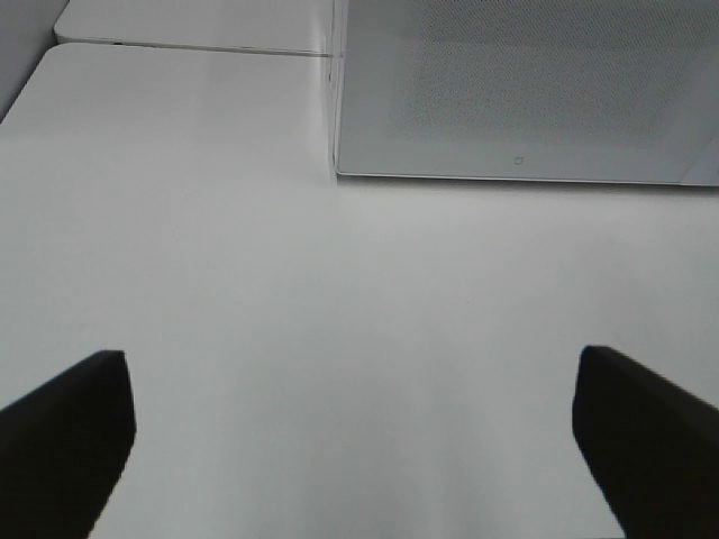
Question: Work out how far point x=594, y=162 is from the camera's viewpoint.
1: 97.1 cm
2: 186.1 cm
3: 50.6 cm
4: 356.8 cm
Answer: 3

Question: Which has the larger depth value, point x=669, y=322 or point x=682, y=438?
1: point x=669, y=322
2: point x=682, y=438
Answer: 1

Question: Could you estimate how far point x=267, y=455 is from the camera?
1: 23.3 cm
2: 52.1 cm
3: 34.8 cm
Answer: 3

Question: Work out how far point x=320, y=67 is from the camera's viewpoint.
1: 65.7 cm
2: 137.9 cm
3: 45.4 cm
4: 95.2 cm
Answer: 1

Question: What distance is point x=636, y=154 from the camera at?
1: 50.1 cm
2: 34.5 cm
Answer: 1

Question: the depth at point x=330, y=405?
1: 180.4 cm
2: 37.3 cm
3: 82.1 cm
4: 17.0 cm
Answer: 2

